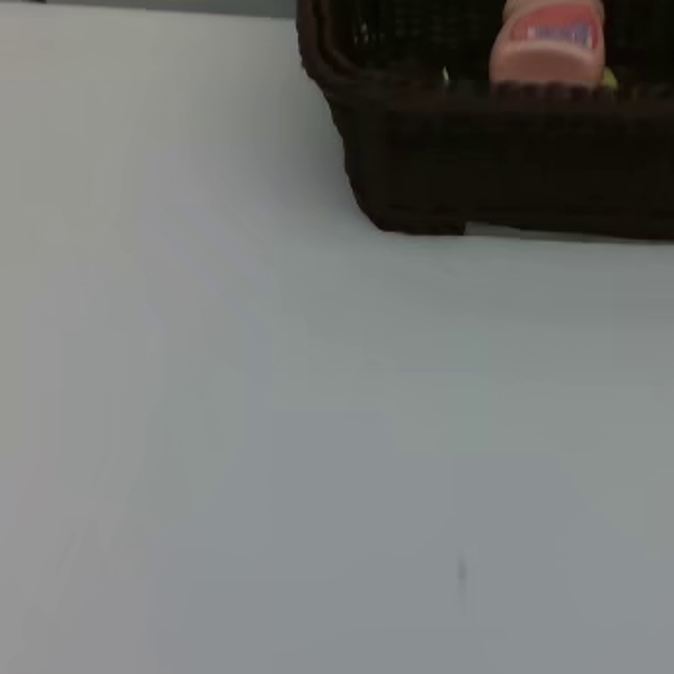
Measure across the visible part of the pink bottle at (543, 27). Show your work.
Actual span ≈ 5.0 cm
Endpoints: (502, 26), (603, 30)
Span in pixels = √((603 − 502)² + (30 − 26)²) = 101 px
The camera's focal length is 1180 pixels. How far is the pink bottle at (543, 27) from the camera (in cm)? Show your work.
Depth = focal length × actual span / span in pixels = 1180 × 5.0 / 101 = 58.4 cm
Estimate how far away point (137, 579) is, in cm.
45.6
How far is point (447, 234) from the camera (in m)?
0.59
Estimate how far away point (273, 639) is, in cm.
44.5
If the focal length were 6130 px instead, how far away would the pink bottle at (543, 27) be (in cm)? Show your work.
Depth = focal length × actual span / span in pixels = 6130 × 5.0 / 101 = 303.5 cm
